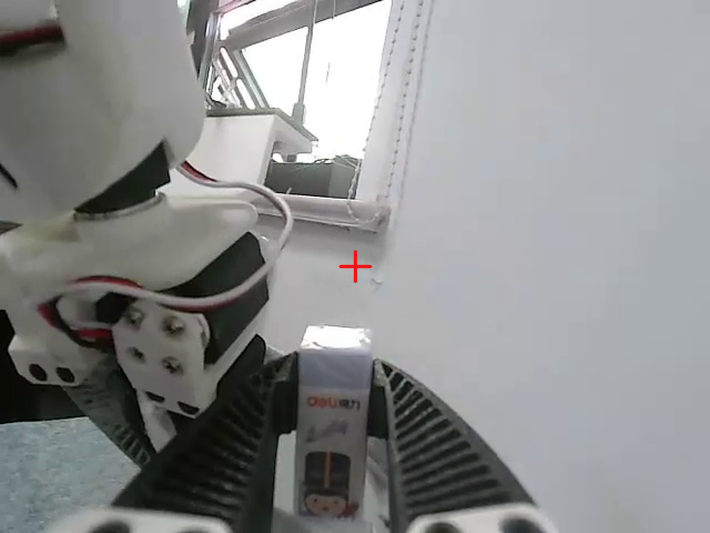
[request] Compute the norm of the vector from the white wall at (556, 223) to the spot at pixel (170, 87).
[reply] 39.9 cm.
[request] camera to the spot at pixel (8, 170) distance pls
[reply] 10.4 cm.
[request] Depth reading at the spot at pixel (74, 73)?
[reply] 9.2 cm.
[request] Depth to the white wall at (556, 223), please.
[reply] 44.6 cm.
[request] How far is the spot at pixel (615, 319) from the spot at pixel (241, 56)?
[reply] 149.7 cm.
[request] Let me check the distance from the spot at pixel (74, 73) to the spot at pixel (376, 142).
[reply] 55.8 cm.
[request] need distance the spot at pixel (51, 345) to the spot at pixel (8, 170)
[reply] 4.7 cm.
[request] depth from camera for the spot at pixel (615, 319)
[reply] 39.9 cm.
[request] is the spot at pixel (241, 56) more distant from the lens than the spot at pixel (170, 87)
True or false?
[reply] True.
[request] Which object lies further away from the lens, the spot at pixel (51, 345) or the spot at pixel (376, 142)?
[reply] The spot at pixel (376, 142).
